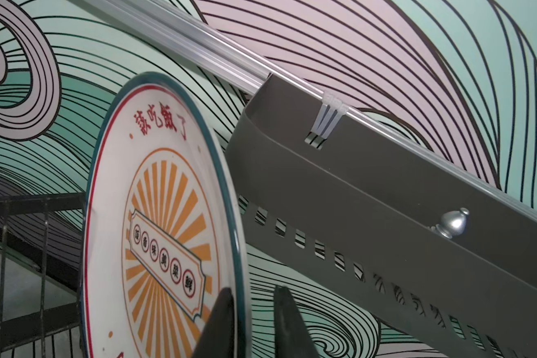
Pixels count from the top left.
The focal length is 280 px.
How far to go forward till I'm level with the sunburst plate near column 162, row 225 (millimeters)? Roughly is fine. Number only. Answer: 66
hand lined up w/ the sunburst plate near column 162, row 225 to within 30 millimetres? (Y/N) Answer: N
